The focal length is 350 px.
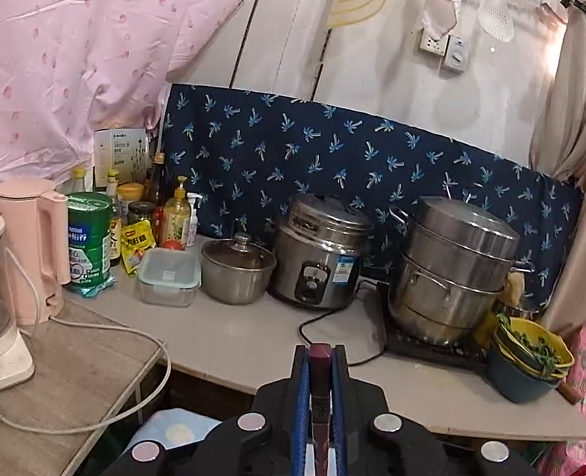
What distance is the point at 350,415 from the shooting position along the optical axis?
0.077 m

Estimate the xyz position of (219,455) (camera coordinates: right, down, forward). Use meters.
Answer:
(-0.016, 0.045, 0.060)

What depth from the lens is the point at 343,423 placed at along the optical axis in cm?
7.4

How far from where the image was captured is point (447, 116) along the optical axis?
1.041m

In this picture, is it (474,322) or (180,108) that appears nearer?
(474,322)

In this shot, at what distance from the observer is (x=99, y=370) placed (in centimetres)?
46.6

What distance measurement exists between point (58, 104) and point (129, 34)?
28.4cm

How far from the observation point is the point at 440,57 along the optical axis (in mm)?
986

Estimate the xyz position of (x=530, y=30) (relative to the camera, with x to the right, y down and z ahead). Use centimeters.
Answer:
(85.8, -81.2, 89.2)

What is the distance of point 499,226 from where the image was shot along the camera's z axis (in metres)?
0.671

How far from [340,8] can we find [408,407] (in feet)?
3.364

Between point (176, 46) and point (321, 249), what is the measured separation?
75.4 centimetres

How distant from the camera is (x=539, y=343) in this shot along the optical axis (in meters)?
0.625

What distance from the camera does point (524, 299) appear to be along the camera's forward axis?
2.971 feet

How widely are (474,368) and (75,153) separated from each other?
3.779ft

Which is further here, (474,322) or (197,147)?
(197,147)

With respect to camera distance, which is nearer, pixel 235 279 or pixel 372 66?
pixel 235 279
